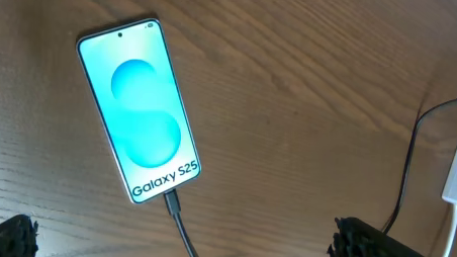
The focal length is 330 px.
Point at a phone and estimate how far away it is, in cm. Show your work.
Pixel: (123, 54)
Edges: (115, 27), (171, 188)
Size in pixels = √((171 - 115)² + (188 - 27)²) = 170 px
Physical size ≈ 14.5 cm
Depth = focal length × physical size / size in pixels = 330 × 14.5 / 170 = 28.1 cm
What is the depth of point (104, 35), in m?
0.249
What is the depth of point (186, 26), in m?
0.286
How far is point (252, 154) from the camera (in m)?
0.341
